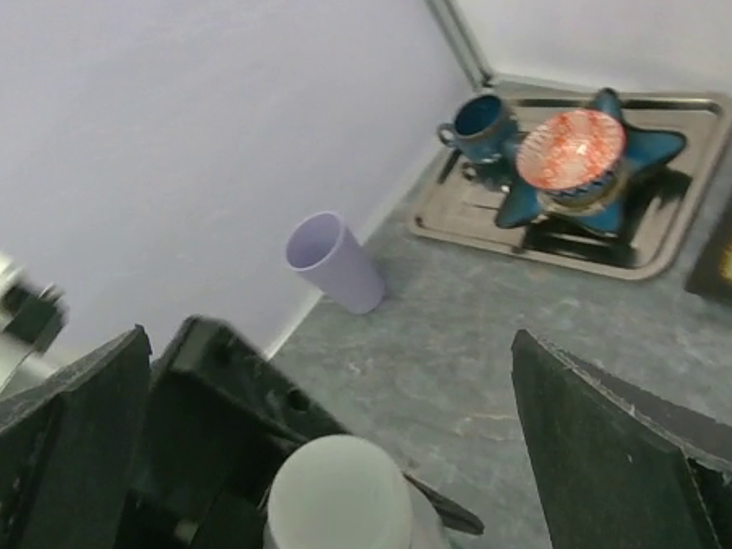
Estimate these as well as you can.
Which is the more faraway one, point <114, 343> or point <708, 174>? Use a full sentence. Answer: As for point <114, 343> and point <708, 174>, the farther away is point <708, 174>.
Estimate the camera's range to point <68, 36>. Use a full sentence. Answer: The distance between the camera and point <68, 36> comes out to 0.649 m.
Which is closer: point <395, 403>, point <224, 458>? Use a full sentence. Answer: Depth-wise, of point <395, 403> and point <224, 458>, the nearer is point <224, 458>.
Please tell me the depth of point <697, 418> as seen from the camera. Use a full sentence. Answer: From the look of it, point <697, 418> is 0.096 m from the camera.
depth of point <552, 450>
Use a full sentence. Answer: The depth at point <552, 450> is 0.124 m.
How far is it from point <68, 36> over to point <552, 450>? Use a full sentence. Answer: Taking depth into account, point <68, 36> and point <552, 450> are 0.693 m apart.
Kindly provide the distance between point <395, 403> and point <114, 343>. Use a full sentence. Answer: The vector from point <395, 403> to point <114, 343> has a length of 0.622 m.
